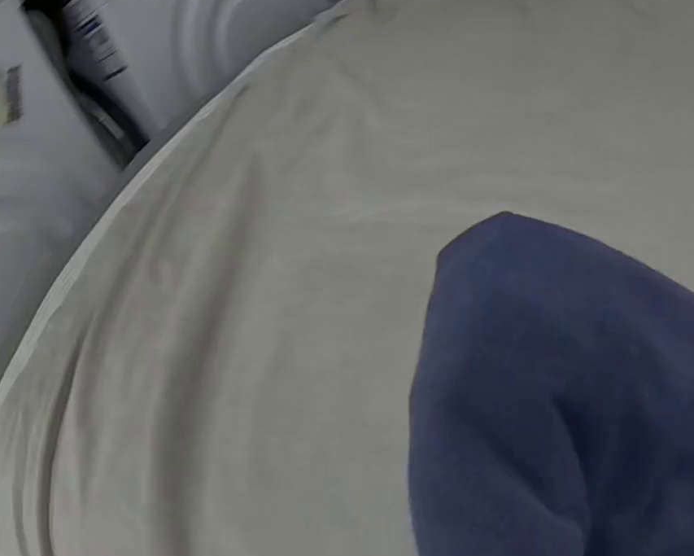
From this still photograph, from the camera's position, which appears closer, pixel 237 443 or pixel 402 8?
pixel 237 443

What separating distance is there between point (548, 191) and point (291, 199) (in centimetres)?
18.3

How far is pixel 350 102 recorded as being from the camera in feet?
1.406

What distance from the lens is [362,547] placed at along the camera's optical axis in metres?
0.169

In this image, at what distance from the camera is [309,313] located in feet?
0.869

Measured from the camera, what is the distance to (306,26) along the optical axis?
2.258 ft

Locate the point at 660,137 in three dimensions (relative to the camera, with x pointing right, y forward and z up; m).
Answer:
(0.202, 0.262, 0.109)

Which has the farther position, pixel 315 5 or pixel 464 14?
pixel 315 5

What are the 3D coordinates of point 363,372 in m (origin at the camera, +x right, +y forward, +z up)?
(0.007, 0.224, -0.045)

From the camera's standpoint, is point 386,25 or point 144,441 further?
point 386,25

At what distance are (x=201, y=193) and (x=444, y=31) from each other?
1.052 feet

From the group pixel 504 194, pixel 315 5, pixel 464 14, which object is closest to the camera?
pixel 504 194

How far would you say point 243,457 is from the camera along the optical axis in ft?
0.728

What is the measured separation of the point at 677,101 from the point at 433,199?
8.39 inches

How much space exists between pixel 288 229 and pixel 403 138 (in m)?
0.111

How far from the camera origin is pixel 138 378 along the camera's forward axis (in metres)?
0.294

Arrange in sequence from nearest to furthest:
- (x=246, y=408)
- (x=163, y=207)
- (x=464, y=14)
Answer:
1. (x=246, y=408)
2. (x=163, y=207)
3. (x=464, y=14)

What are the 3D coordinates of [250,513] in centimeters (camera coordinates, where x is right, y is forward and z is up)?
(-5.2, 20.1, -10.5)

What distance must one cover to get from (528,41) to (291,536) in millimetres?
472

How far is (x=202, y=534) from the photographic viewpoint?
0.205 m

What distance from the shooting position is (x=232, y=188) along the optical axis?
400 millimetres

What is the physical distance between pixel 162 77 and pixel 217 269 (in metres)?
0.578

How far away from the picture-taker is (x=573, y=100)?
320 mm
